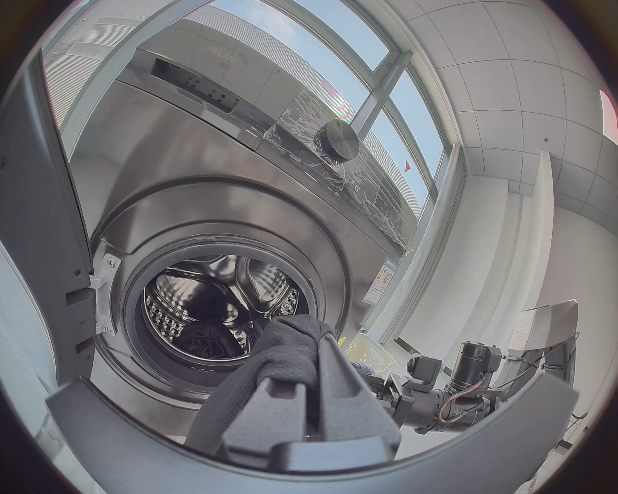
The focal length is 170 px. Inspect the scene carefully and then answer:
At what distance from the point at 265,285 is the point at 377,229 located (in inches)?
16.95

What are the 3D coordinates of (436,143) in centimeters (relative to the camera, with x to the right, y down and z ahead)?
(170.8, -137.8, 166.5)

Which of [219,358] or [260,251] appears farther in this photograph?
[219,358]

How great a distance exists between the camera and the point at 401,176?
1470 millimetres

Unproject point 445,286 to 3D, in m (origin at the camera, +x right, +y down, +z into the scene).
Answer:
(1.804, 0.524, 1.791)

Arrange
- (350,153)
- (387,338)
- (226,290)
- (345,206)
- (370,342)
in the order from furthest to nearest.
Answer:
(387,338)
(370,342)
(226,290)
(345,206)
(350,153)

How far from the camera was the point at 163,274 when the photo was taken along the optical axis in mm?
390

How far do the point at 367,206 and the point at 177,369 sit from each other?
1.494 ft

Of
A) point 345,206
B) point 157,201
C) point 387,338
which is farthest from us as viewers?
point 387,338

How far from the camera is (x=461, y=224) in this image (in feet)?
6.01

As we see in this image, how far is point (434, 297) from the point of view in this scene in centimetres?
184.7

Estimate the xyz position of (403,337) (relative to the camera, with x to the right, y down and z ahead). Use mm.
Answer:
(1329, 1262, 1970)

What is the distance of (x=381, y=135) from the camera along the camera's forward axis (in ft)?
3.94

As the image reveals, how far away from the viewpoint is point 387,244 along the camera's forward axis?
1.033 feet

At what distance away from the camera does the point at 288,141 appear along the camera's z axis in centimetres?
17.2

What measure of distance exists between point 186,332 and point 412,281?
76.90 inches

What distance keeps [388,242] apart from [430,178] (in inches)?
84.33

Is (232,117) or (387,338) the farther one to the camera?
(387,338)

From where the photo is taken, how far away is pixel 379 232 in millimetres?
292

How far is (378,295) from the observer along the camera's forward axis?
360 mm

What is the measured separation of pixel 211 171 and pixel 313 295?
224 millimetres

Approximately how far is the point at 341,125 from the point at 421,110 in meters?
2.22

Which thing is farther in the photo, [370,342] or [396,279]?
[396,279]
